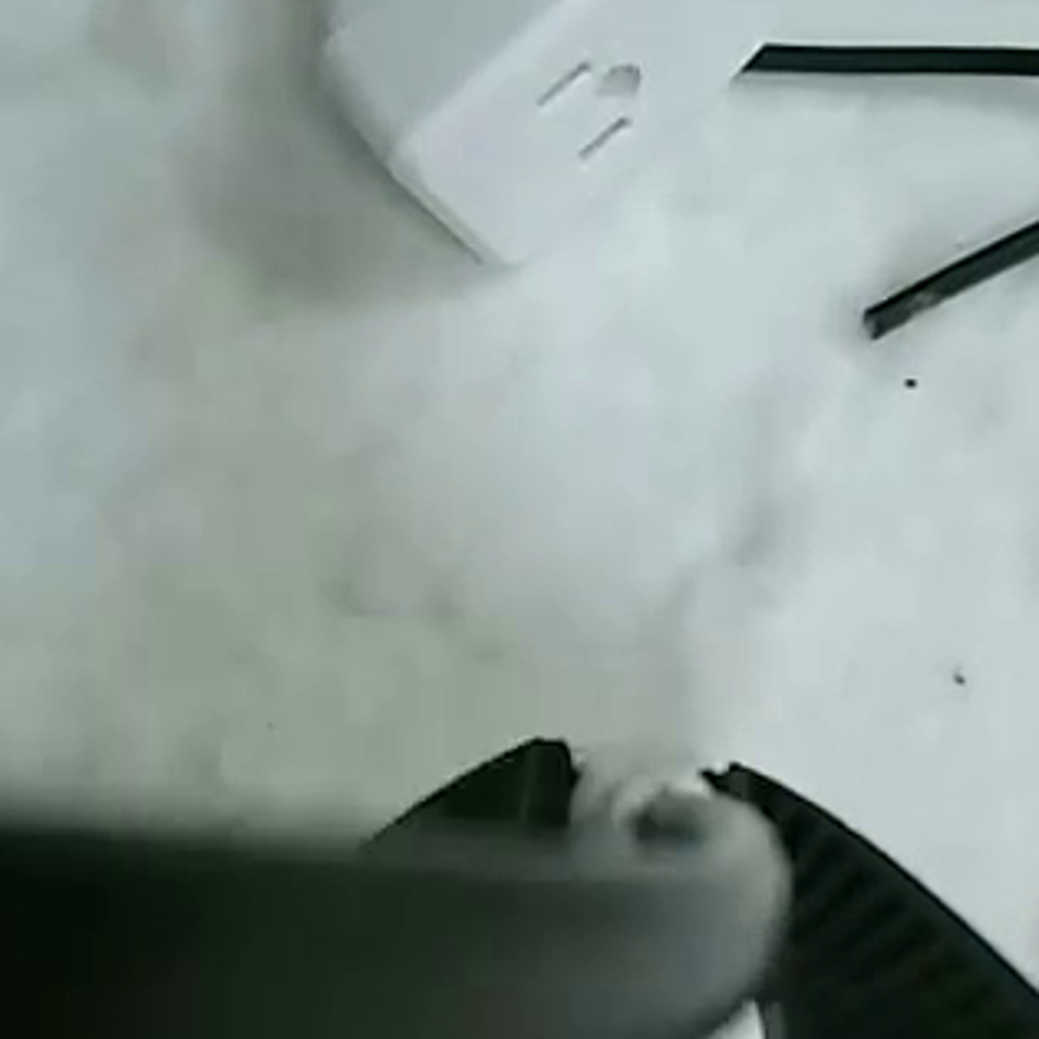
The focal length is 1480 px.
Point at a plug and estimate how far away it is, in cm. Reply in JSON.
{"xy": [526, 47], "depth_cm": 15.3}
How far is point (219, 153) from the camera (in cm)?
18.6
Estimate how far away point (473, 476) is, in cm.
17.5
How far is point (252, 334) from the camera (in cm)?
17.9
